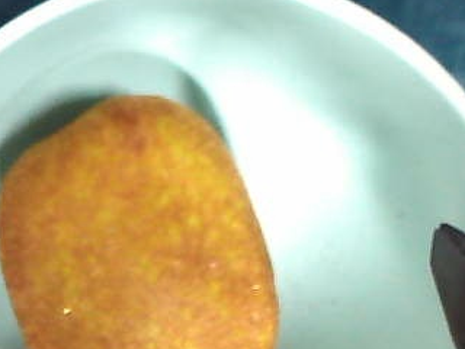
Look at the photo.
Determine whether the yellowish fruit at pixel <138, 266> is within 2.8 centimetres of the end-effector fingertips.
yes
